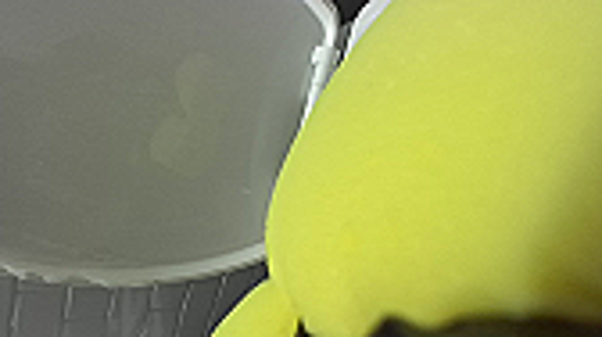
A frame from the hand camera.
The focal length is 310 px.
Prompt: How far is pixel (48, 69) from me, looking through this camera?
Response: approximately 27.4 cm

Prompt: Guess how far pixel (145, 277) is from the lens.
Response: approximately 33.7 cm

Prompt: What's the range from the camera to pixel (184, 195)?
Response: approximately 34.8 cm

